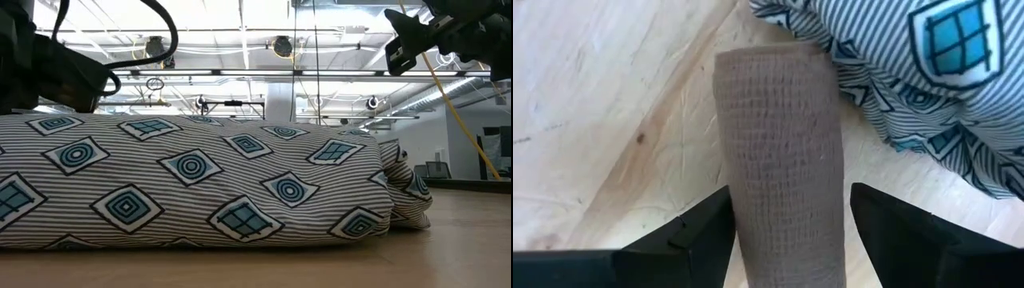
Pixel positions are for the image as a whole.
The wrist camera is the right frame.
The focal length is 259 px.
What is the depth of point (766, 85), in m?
0.078
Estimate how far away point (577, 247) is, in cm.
11.6
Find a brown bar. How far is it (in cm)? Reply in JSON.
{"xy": [780, 152], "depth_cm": 8.1}
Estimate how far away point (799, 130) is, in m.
0.081
